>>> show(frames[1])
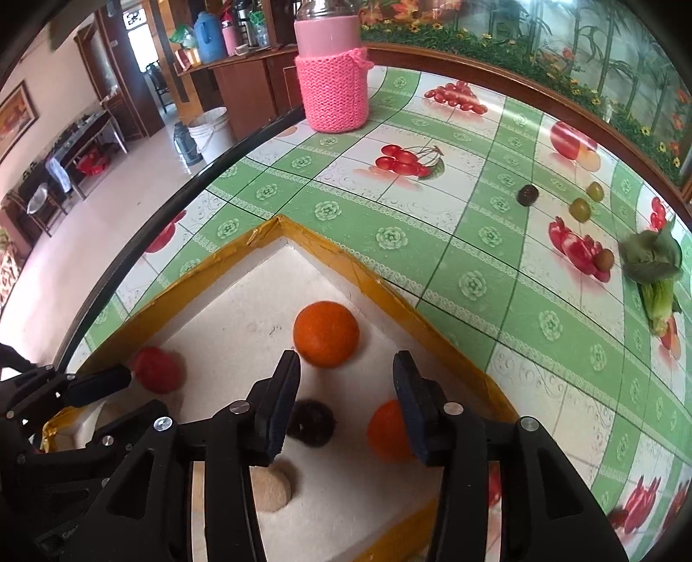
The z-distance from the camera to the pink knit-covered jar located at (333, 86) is 219 mm.
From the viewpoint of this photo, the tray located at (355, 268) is 131 mm away.
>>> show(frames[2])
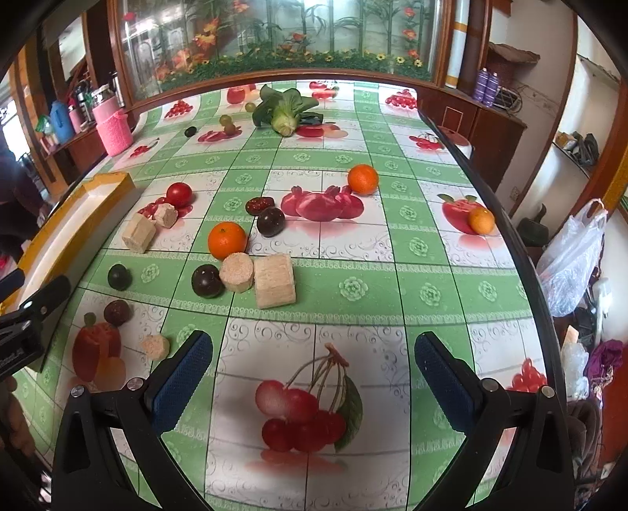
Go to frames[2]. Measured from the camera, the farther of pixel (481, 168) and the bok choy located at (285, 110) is pixel (481, 168).
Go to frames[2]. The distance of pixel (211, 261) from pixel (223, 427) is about 141 mm.
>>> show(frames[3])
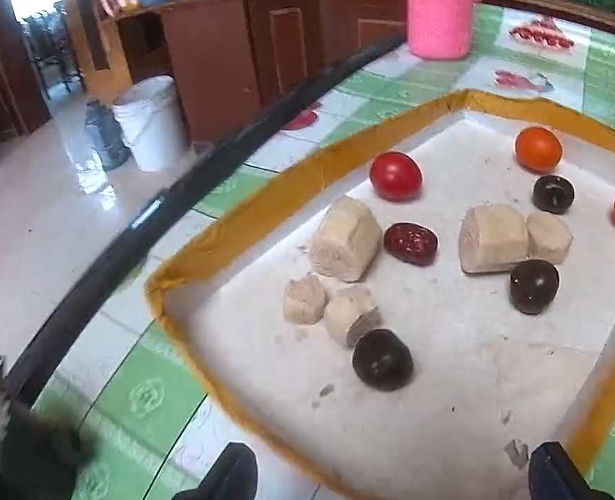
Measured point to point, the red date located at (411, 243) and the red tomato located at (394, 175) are 54 mm apart.
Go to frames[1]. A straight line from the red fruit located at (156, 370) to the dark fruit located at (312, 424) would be 101 mm long.
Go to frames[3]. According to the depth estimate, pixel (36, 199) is 2018 mm from the camera.
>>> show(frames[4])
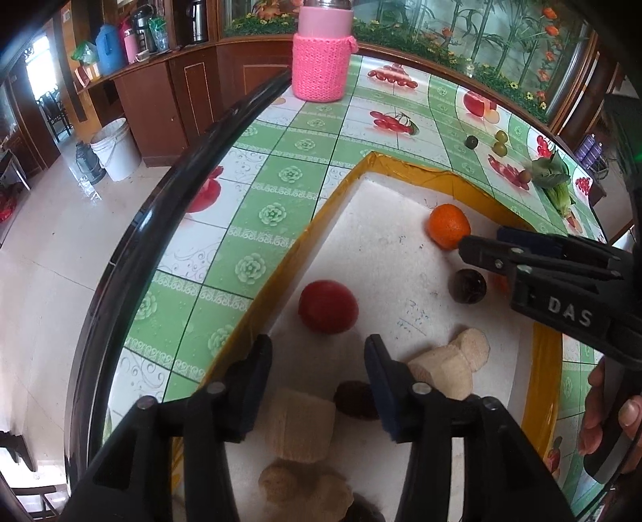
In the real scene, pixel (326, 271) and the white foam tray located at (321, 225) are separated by 30 mm, point to point.
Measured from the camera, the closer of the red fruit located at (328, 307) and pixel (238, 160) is the red fruit located at (328, 307).
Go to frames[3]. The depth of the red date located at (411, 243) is 219 mm.
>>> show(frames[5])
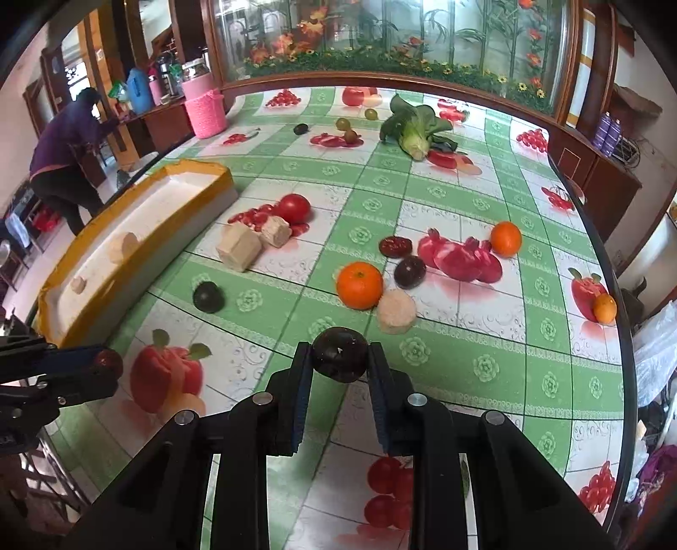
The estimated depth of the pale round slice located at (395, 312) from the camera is 177 mm.
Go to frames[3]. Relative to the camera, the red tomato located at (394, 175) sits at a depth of 253 mm.
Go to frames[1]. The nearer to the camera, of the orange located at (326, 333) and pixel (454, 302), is the orange located at (326, 333).
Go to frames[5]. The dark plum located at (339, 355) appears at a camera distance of 111 mm.
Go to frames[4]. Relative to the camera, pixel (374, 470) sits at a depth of 106 mm.
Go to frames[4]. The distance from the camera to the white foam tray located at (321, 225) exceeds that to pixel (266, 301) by 29 mm.
